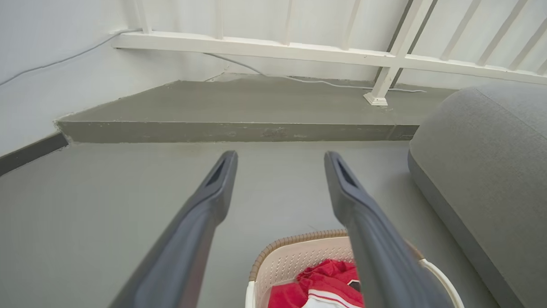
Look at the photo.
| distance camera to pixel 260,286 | 32.2 centimetres |
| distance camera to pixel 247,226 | 49.1 centimetres |
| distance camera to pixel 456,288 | 44.7 centimetres |
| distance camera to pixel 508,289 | 36.6 centimetres |
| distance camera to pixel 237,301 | 38.9 centimetres |
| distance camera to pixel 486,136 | 40.5 centimetres |
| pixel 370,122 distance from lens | 72.5 centimetres |
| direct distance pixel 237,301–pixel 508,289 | 47.9 centimetres |
